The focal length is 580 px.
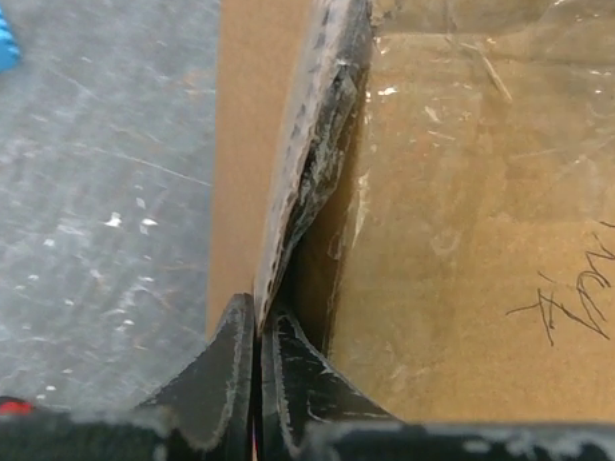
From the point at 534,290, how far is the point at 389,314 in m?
0.033

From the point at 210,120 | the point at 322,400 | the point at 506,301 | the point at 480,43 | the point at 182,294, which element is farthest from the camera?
the point at 210,120

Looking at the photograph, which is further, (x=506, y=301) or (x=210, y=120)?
(x=210, y=120)

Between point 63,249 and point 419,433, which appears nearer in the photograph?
point 419,433

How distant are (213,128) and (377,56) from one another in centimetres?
34.7

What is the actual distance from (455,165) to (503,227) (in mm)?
19

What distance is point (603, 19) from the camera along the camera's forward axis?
107 mm

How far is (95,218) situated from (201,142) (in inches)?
3.74

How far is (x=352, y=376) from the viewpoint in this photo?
12.2 centimetres

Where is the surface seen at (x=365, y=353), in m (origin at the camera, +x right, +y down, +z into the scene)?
(0.012, 0.026, 0.121)

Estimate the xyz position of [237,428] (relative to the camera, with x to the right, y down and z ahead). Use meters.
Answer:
(-0.009, 0.024, 0.070)

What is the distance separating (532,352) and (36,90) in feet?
1.423

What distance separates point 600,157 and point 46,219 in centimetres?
36.7

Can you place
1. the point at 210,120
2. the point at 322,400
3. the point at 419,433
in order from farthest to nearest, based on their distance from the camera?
the point at 210,120 > the point at 322,400 > the point at 419,433

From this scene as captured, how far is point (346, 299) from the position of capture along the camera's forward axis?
11.5 cm

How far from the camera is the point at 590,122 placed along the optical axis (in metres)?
0.114

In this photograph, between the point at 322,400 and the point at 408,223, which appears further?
the point at 408,223

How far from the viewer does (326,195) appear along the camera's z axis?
0.112 m

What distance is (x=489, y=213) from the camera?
11.6 centimetres

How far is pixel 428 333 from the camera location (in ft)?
0.405

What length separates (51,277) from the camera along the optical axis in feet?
1.230

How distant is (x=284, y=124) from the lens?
12.5 centimetres

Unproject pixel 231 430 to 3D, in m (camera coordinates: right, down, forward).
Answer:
(-0.009, 0.024, 0.070)
